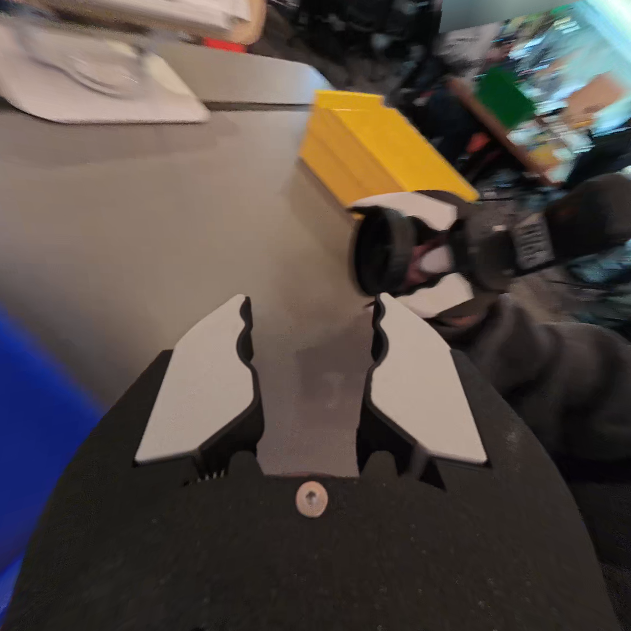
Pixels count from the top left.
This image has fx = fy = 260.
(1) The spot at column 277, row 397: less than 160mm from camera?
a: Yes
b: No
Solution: b: No
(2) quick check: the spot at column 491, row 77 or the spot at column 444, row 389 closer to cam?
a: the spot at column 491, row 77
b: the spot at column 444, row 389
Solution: b: the spot at column 444, row 389
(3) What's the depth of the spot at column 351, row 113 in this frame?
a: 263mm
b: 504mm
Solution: b: 504mm
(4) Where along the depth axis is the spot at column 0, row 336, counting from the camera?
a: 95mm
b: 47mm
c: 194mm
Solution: c: 194mm
